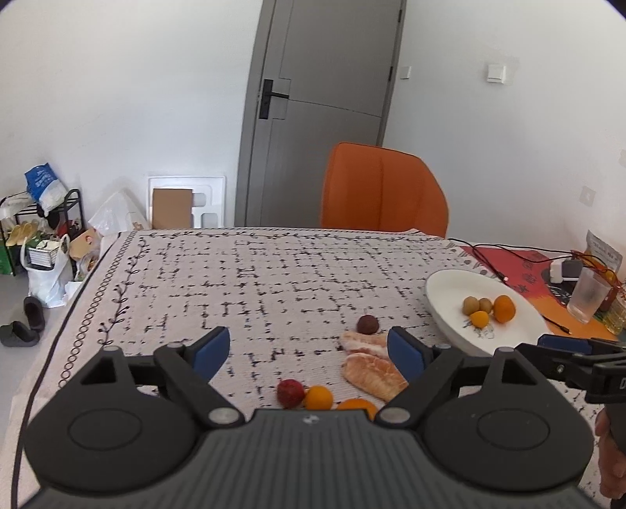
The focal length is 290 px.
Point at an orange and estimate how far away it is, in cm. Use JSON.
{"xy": [318, 398], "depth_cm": 21.5}
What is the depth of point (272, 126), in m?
1.533
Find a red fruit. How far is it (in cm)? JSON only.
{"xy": [290, 391], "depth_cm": 22.0}
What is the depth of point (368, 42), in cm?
140.5
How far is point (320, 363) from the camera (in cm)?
27.4
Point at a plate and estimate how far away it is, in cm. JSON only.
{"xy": [446, 287], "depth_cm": 39.6}
